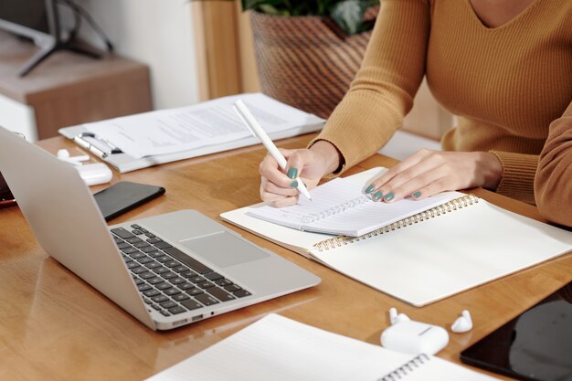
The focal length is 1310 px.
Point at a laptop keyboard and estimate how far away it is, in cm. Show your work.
Position in the image: (171, 274)
Edges: (112, 232), (231, 300)
Size in pixels = √((231 − 112)² + (300 − 232)²) = 137 px
Actual size ≈ 13.0 cm
Distance from the camera = focal length × actual size / size in pixels = 1310 × 13.0 / 137 = 124.3 cm
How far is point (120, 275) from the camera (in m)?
1.178
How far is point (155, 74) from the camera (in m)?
3.114
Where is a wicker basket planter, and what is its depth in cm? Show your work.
Position in the image: (306, 59)
Edges: (254, 43), (354, 74)
Size in pixels = √((354 − 254)² + (74 − 43)²) = 105 px
Actual size ≈ 19.4 cm
Distance from the camera = focal length × actual size / size in pixels = 1310 × 19.4 / 105 = 242.0 cm
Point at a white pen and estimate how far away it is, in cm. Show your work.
Position in the image: (265, 141)
Edges: (235, 101), (311, 199)
Size in pixels = √((311 − 235)² + (199 − 101)²) = 124 px
Actual size ≈ 13.5 cm
Distance from the camera = focal length × actual size / size in pixels = 1310 × 13.5 / 124 = 142.6 cm
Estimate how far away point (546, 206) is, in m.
1.366
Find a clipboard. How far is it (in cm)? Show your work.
Position in the image: (160, 159)
Edges: (63, 135), (323, 126)
Size in pixels = √((323 − 63)² + (135 − 126)²) = 260 px
Actual size ≈ 31.5 cm
Distance from the camera = focal length × actual size / size in pixels = 1310 × 31.5 / 260 = 158.7 cm
